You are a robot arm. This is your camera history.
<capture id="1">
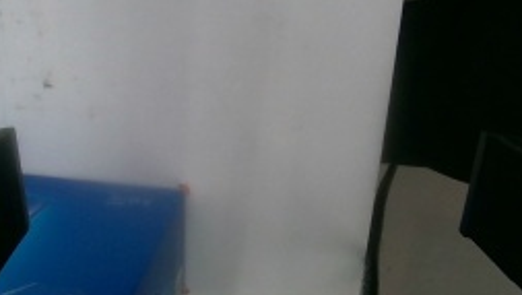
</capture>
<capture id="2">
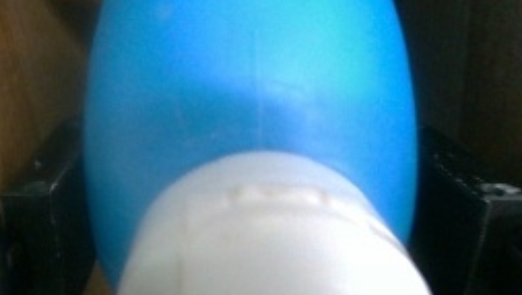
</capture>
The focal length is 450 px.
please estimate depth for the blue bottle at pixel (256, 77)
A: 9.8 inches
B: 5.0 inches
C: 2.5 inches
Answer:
C
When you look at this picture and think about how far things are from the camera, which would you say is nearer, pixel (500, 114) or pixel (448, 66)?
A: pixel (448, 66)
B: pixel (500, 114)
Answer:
B
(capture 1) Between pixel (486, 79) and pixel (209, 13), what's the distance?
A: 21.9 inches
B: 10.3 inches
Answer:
B
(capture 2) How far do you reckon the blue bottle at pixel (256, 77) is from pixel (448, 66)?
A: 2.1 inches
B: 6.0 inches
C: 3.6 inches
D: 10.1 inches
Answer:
A
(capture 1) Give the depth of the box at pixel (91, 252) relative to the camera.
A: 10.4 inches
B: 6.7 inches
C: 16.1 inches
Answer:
A
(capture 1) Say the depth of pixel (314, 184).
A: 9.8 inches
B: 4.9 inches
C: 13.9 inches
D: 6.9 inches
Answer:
C
